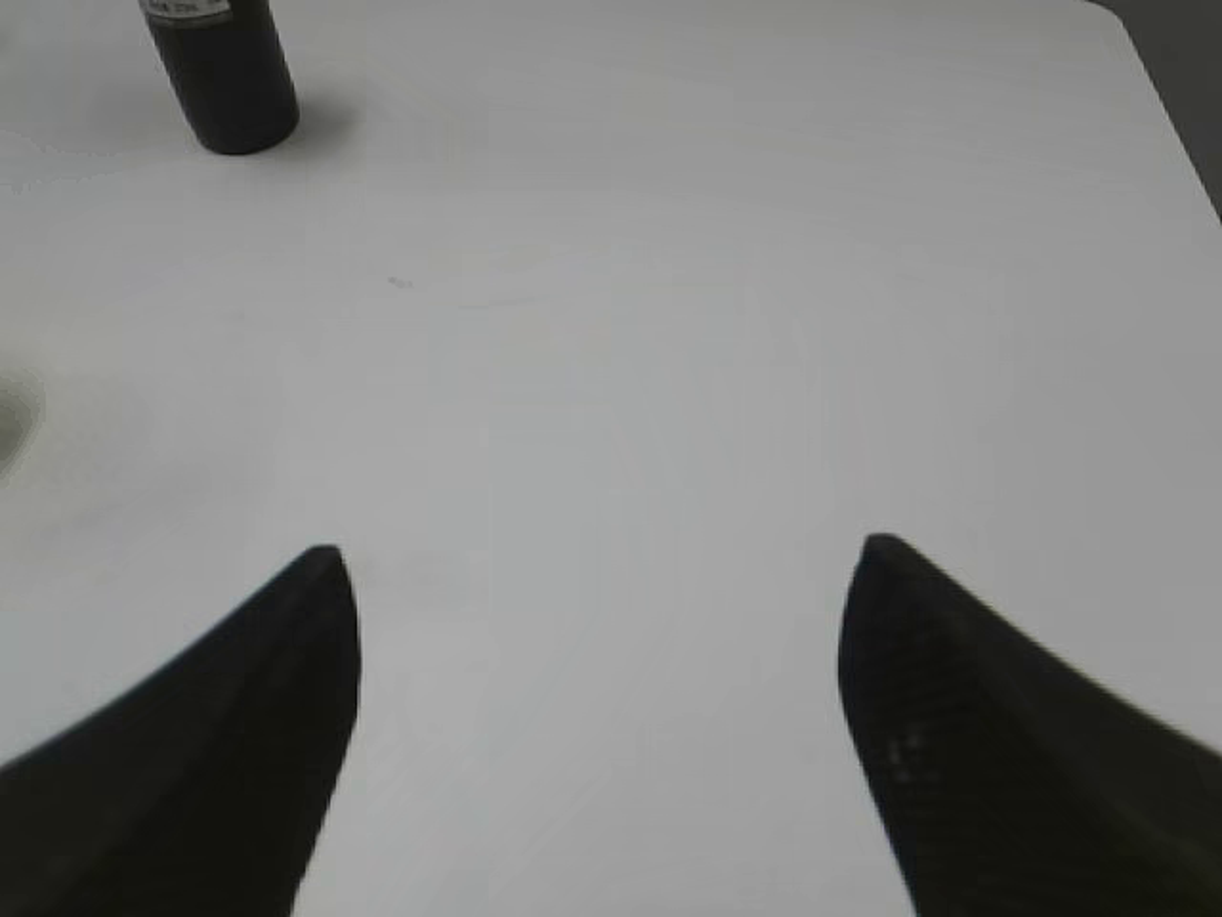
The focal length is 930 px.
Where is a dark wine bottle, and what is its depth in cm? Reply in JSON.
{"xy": [220, 65], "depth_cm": 46.6}
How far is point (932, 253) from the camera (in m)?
0.46
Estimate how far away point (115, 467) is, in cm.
38.3
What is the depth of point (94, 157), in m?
0.51
